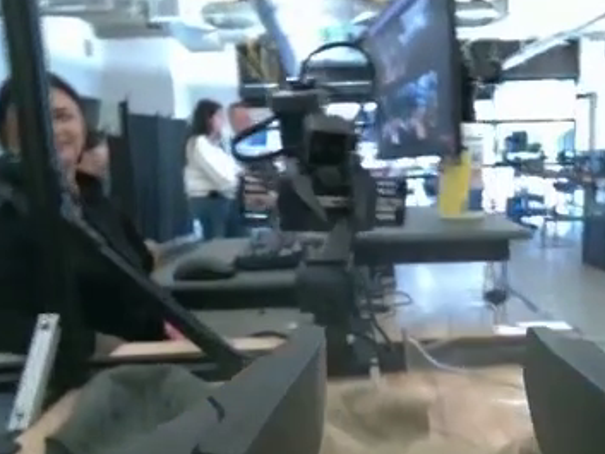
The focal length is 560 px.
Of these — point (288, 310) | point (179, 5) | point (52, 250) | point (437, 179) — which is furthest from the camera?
point (179, 5)

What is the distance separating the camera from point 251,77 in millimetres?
5123

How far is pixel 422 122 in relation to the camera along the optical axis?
117.2 centimetres

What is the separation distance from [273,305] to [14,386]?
0.440 metres

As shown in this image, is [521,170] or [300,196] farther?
[521,170]

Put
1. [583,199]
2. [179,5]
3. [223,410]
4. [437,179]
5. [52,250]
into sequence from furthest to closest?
1. [179,5]
2. [583,199]
3. [437,179]
4. [52,250]
5. [223,410]

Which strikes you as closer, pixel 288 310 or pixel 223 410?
pixel 223 410

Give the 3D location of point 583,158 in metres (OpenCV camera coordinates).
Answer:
(2.408, -0.595, 4.536)

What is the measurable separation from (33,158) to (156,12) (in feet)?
15.253

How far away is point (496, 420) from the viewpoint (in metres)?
0.589

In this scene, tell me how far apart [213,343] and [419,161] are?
25.30 inches

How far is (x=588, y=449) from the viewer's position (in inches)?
2.95

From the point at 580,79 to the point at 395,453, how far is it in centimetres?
484.7

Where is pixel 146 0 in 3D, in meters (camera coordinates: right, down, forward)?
(-1.266, -1.868, 4.924)

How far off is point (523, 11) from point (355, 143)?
15.290 feet

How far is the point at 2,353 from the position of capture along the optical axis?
86.4 cm

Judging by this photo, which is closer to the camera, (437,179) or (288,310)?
(288,310)

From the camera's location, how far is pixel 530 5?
14.829 ft

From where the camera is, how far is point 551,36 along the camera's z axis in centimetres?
459.2

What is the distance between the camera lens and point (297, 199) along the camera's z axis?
56.8cm

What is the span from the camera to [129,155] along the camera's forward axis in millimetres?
4859

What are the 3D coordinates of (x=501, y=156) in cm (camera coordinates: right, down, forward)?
(176.4, -62.6, 479.8)

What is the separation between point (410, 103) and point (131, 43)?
4.488 meters
